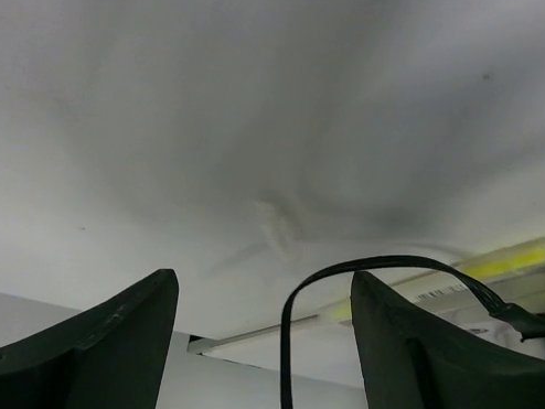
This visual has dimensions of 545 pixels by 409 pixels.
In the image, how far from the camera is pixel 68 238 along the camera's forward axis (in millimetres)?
197

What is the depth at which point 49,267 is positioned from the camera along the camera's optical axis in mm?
239

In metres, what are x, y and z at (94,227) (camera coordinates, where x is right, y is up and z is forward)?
(-0.075, -0.010, 0.181)

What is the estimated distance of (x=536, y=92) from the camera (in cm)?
8.9

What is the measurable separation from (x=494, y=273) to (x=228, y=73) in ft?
0.418

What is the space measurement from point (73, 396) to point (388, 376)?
0.067 m

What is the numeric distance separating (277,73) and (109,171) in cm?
7.1

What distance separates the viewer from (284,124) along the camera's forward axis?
108 millimetres

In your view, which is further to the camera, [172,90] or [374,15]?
[172,90]

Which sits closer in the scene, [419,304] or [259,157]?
[259,157]

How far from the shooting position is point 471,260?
16.5cm

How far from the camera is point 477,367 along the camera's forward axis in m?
0.061

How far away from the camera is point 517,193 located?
0.123 meters

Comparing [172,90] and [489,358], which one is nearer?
[489,358]

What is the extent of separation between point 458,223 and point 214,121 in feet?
0.284

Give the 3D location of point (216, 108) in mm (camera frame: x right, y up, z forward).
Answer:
(-13, 23, 106)

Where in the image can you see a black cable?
(286, 378)

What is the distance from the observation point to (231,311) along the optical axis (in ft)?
0.921
